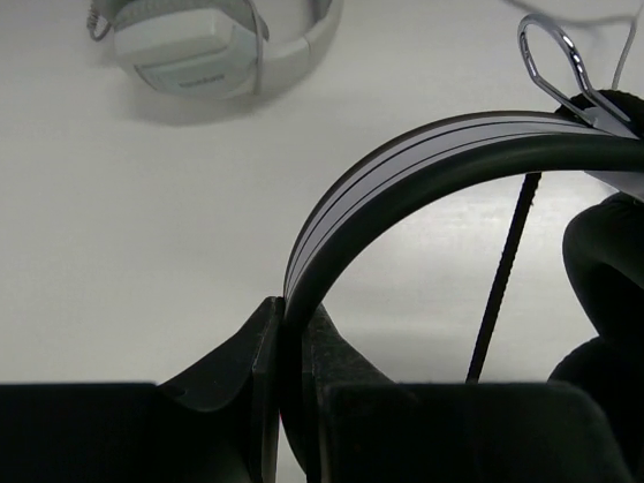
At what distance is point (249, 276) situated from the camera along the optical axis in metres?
0.376

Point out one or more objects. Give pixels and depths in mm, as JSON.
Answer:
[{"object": "thin black headband", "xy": [446, 148], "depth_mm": 106}]

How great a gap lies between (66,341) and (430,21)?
0.423 metres

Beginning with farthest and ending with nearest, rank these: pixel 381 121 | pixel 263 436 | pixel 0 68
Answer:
pixel 0 68 → pixel 381 121 → pixel 263 436

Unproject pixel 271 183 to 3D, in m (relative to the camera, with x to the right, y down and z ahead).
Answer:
(-0.044, -0.049, 0.389)

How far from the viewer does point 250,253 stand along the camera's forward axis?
1.244 ft

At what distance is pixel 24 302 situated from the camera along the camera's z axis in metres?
0.385

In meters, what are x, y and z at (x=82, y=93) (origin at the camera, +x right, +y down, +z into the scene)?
(-0.224, -0.138, 0.417)

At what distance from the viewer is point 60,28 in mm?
431

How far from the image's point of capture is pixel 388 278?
0.368 m

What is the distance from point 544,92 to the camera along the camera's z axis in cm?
38.5

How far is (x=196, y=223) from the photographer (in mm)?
387

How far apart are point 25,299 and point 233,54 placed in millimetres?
276

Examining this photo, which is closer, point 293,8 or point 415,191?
point 415,191

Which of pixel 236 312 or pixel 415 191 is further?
pixel 236 312

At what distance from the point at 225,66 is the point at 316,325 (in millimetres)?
283

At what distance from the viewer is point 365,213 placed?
0.105m

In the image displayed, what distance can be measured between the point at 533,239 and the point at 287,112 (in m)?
0.232
